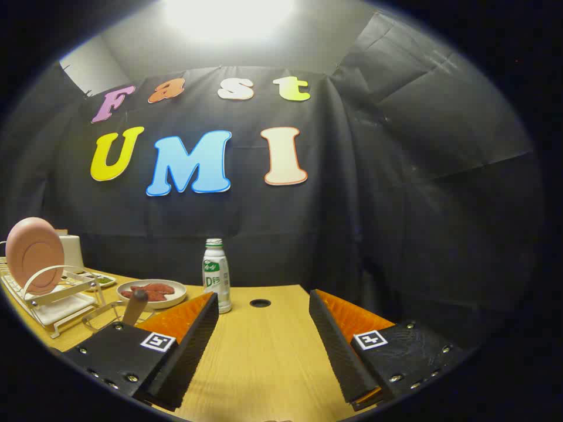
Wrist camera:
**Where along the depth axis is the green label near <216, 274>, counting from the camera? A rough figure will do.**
About 35 cm.

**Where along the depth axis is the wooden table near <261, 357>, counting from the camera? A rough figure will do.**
About 18 cm.

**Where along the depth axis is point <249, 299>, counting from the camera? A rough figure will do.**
About 41 cm.

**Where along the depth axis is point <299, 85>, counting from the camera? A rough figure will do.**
About 83 cm.

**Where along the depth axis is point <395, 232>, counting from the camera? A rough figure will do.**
About 50 cm.

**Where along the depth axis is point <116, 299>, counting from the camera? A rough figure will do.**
About 29 cm.

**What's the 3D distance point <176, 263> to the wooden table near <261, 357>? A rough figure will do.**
About 54 cm.

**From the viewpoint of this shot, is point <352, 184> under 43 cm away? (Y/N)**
N.

